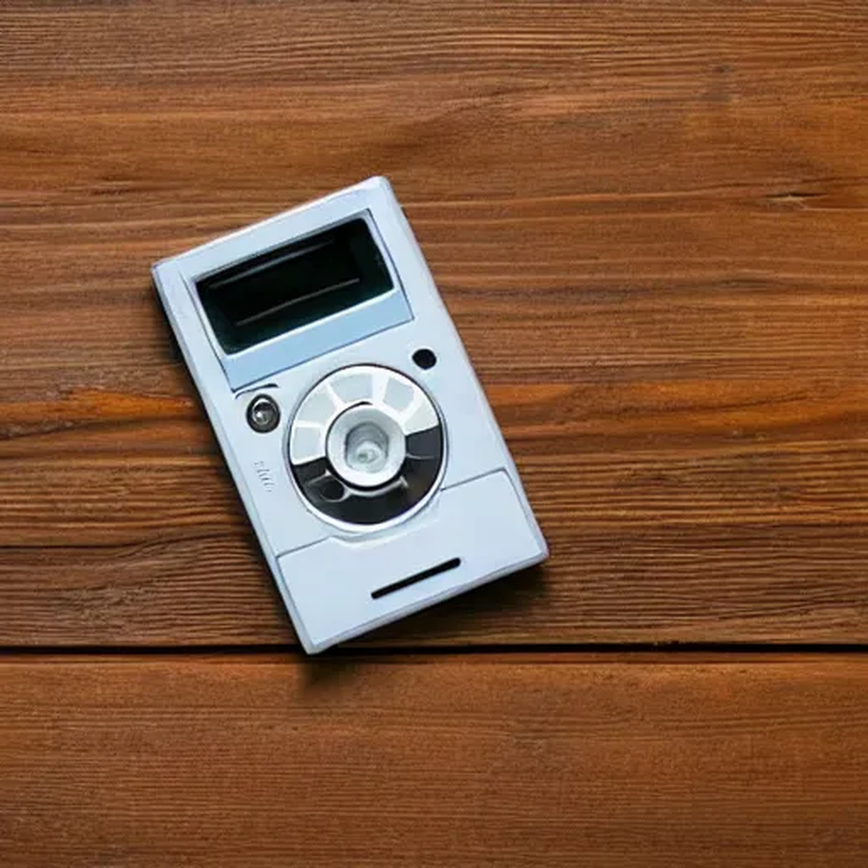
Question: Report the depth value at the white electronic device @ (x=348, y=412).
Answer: 52.8 cm.

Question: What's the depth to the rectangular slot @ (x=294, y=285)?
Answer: 53.4 cm.

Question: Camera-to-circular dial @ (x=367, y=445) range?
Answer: 53.0 cm.

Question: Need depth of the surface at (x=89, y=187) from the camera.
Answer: 53.9 cm.

